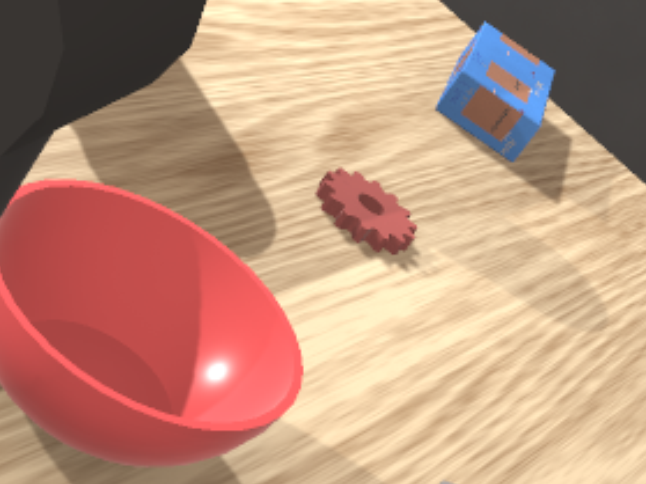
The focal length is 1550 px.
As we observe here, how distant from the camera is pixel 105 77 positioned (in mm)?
272

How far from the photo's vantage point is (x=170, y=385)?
48.4 cm

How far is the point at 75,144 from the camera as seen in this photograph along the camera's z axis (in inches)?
22.60

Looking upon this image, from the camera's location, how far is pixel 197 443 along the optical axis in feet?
1.38

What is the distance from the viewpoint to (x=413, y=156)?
2.421ft
